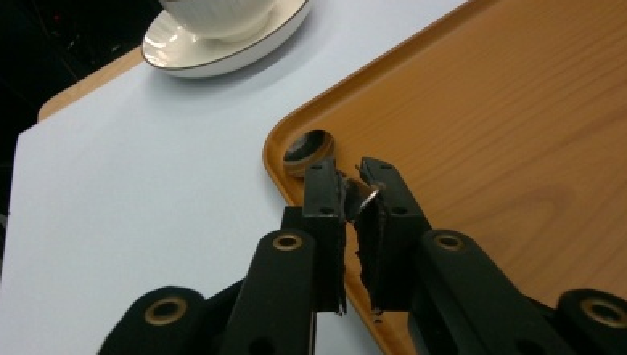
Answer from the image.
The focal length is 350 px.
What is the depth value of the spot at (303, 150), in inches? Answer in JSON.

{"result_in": 8.6}

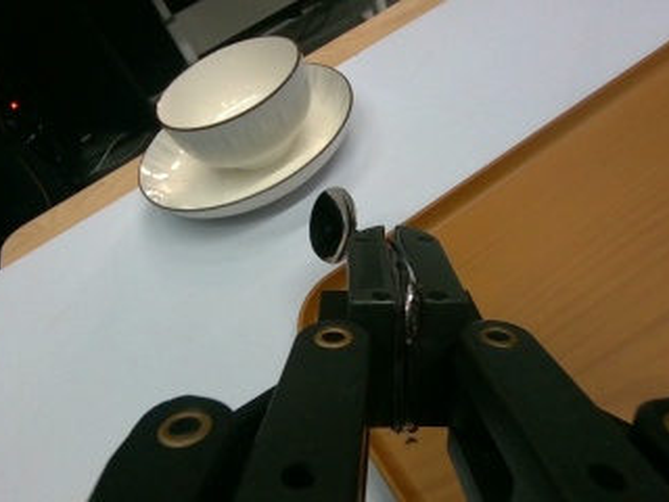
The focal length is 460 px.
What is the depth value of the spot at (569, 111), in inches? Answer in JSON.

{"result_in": 11.0}

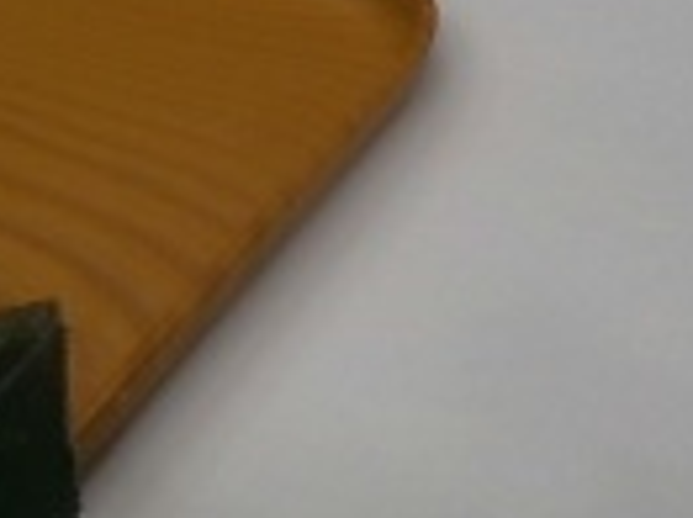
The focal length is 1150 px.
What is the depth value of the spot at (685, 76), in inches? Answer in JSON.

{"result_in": 9.4}

